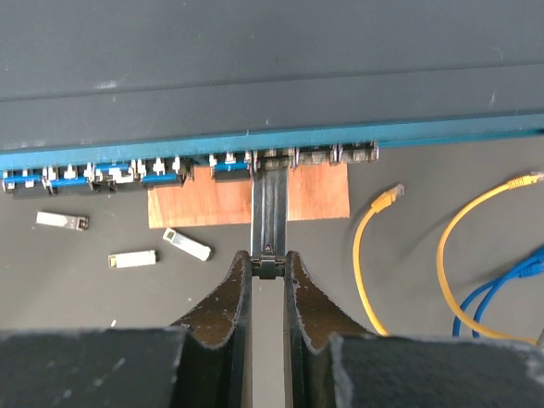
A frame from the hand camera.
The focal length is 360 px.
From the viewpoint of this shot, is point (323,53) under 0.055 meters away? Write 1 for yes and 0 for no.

0

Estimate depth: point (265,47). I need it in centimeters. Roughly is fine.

11 centimeters

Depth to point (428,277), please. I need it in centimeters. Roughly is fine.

40 centimeters

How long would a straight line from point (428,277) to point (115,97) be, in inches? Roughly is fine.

15 inches

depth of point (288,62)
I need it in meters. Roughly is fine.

0.11 meters

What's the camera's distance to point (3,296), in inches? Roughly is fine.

16 inches

